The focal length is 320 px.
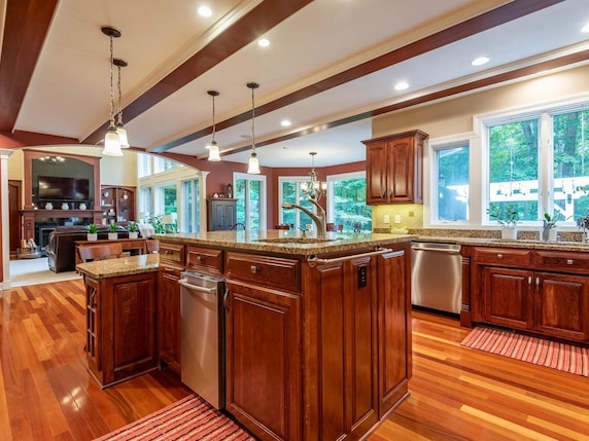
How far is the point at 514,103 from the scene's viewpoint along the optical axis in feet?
11.6

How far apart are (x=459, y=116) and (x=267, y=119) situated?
2746 mm

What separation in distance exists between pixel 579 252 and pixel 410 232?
1.92 metres

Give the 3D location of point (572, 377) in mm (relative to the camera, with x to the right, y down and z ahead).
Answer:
(2023, 1148, 2297)

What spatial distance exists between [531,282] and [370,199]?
2136mm

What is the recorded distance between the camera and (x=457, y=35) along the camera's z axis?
254cm

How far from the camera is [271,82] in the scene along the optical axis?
144 inches

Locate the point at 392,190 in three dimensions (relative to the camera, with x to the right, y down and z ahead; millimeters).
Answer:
(1329, -403, 4272)

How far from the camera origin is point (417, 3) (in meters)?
2.25

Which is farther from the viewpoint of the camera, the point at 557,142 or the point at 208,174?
the point at 208,174

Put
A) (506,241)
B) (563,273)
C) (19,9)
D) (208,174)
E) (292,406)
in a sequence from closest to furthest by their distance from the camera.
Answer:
(292,406) → (19,9) → (563,273) → (506,241) → (208,174)

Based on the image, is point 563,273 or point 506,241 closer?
point 563,273

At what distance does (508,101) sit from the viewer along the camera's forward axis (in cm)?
358

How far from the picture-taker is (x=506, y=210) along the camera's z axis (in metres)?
3.63

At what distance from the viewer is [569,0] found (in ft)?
7.21

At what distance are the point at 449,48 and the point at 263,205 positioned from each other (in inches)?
286

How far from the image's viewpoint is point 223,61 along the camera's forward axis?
3122 millimetres

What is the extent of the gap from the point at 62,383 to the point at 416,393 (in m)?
2.48

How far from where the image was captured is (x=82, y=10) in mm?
2374

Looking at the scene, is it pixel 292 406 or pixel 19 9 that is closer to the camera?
pixel 292 406

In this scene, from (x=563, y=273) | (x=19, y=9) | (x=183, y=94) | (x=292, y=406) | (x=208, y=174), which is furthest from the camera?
(x=208, y=174)

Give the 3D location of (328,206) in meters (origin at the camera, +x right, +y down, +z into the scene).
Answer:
(1.01, -0.42, 9.22)

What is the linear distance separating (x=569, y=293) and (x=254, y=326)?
2.83 metres
